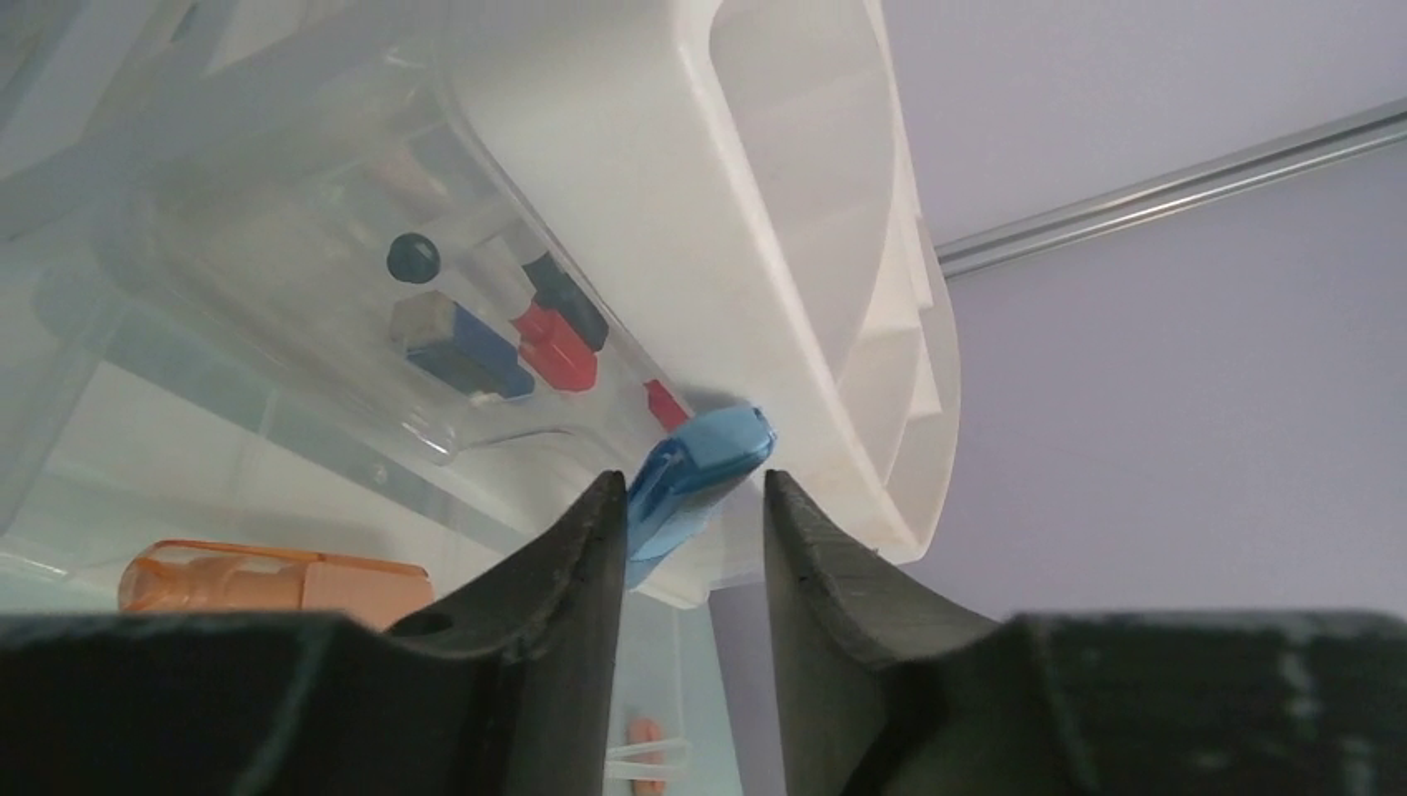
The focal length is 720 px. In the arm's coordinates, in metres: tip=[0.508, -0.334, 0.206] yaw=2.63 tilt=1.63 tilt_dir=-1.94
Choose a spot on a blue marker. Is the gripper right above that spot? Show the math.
Blue marker: pixel (715, 448)
Going straight down, the gripper lands at: (309, 594)
Offset right in the image ≈ -0.017 m (measured in the arm's xy plane; from this camera angle, the point appears right of the landing spot)
Offset up in the image ≈ -0.008 m (measured in the arm's xy plane; from this camera angle, the point appears above the landing spot)
Image right, in the arm's axes = (cos(yaw), sin(yaw)) = (cos(2.63), sin(2.63)) = (-0.872, 0.490)
Image up, in the arm's axes = (-sin(yaw), cos(yaw)) = (-0.490, -0.872)
Move = offset right · image right + offset up · image up = -0.017 · (-0.872, 0.490) + (-0.008) · (-0.490, -0.872) = (0.019, -0.001) m
Goal = tip + move = (0.508, -0.334) + (0.019, -0.001) = (0.527, -0.335) m
Distance to move = √(0.019² + (-0.001)²) = 0.019 m
Lined up (within 0.02 m)? 0.019 < 0.02, so yes
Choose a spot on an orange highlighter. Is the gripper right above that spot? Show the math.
Orange highlighter: pixel (188, 576)
Going straight down, the gripper lands at: (309, 594)
Offset right in the image ≈ -0.026 m
Offset up in the image ≈ -0.010 m (measured in the arm's xy plane; from this camera angle, the point appears above the landing spot)
Image right, in the arm's axes = (cos(yaw), sin(yaw)) = (cos(2.63), sin(2.63)) = (-0.872, 0.490)
Image up, in the arm's axes = (-sin(yaw), cos(yaw)) = (-0.490, -0.872)
Move = offset right · image right + offset up · image up = -0.026 · (-0.872, 0.490) + (-0.010) · (-0.490, -0.872) = (0.028, -0.004) m
Goal = tip + move = (0.508, -0.334) + (0.028, -0.004) = (0.536, -0.338) m
Distance to move = √(0.028² + (-0.004)²) = 0.028 m
Lined up (within 0.02 m)? 0.028 ≥ 0.02, so no
